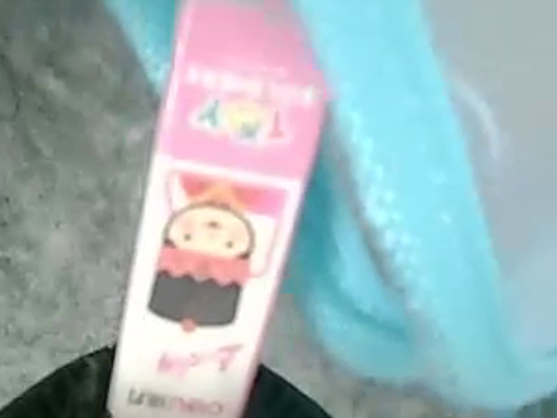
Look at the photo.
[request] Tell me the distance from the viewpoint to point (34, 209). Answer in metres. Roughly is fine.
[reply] 0.18m.
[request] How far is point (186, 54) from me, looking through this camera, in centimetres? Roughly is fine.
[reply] 10cm.
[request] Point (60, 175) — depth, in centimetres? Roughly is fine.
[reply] 17cm.
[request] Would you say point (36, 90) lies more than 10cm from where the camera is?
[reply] Yes.
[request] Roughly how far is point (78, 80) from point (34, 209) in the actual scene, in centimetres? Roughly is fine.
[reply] 3cm.
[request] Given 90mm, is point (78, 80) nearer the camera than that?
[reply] No.
